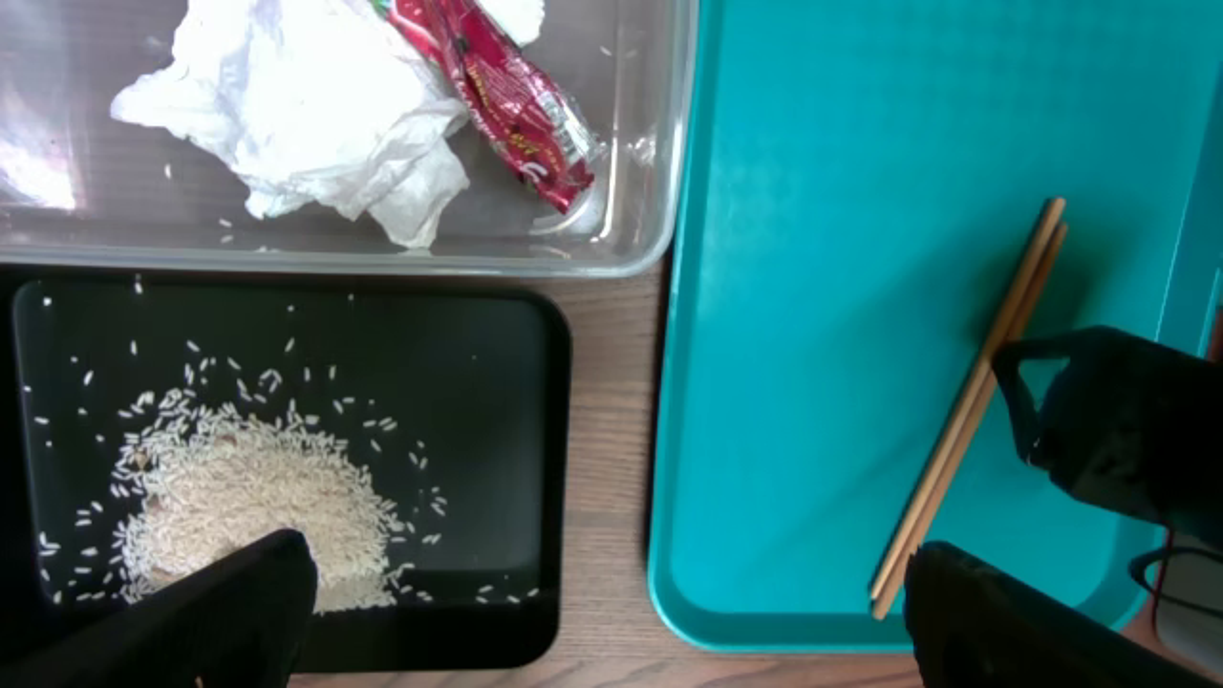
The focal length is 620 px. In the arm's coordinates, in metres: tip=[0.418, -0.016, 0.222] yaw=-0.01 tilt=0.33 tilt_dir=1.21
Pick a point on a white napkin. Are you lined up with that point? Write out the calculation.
White napkin: pixel (306, 106)
Spot straight below the gripper: (559, 349)
Error right in the picture: about -0.100 m
Error up in the picture: about 0.104 m
Picture right, in the arm's axes = (cos(yaw), sin(yaw)) = (cos(-0.01), sin(-0.01)) = (1.000, -0.010)
Picture up, in the arm's axes = (-sin(yaw), cos(yaw)) = (0.010, 1.000)
Move = error right * picture right + error up * picture up = -0.100 * (1.000, -0.010) + 0.104 * (0.010, 1.000) = (-0.099, 0.105) m
Goal = tip + move = (0.418, -0.016) + (-0.099, 0.105) = (0.319, 0.089) m
Length of the move = sqrt((-0.099)^2 + 0.105^2) = 0.144 m
Lined up (within 0.02 m)? 0.144 >= 0.02, so no
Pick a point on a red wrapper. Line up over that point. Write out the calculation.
Red wrapper: pixel (501, 100)
Spot straight below the gripper: (559, 349)
Error right in the picture: about -0.026 m
Error up in the picture: about 0.112 m
Picture right, in the arm's axes = (cos(yaw), sin(yaw)) = (cos(-0.01), sin(-0.01)) = (1.000, -0.010)
Picture up, in the arm's axes = (-sin(yaw), cos(yaw)) = (0.010, 1.000)
Move = error right * picture right + error up * picture up = -0.026 * (1.000, -0.010) + 0.112 * (0.010, 1.000) = (-0.025, 0.112) m
Goal = tip + move = (0.418, -0.016) + (-0.025, 0.112) = (0.393, 0.096) m
Length of the move = sqrt((-0.025)^2 + 0.112^2) = 0.115 m
Lined up already (within 0.02 m)? 0.115 >= 0.02, so no
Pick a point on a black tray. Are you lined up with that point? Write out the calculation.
Black tray: pixel (486, 383)
Spot straight below the gripper: (559, 349)
Error right in the picture: about -0.038 m
Error up in the picture: about -0.017 m
Picture right, in the arm's axes = (cos(yaw), sin(yaw)) = (cos(-0.01), sin(-0.01)) = (1.000, -0.010)
Picture up, in the arm's axes = (-sin(yaw), cos(yaw)) = (0.010, 1.000)
Move = error right * picture right + error up * picture up = -0.038 * (1.000, -0.010) + (-0.017) * (0.010, 1.000) = (-0.038, -0.017) m
Goal = tip + move = (0.418, -0.016) + (-0.038, -0.017) = (0.380, -0.033) m
Length of the move = sqrt((-0.038)^2 + (-0.017)^2) = 0.042 m
Lined up (within 0.02 m)? 0.042 >= 0.02, so no
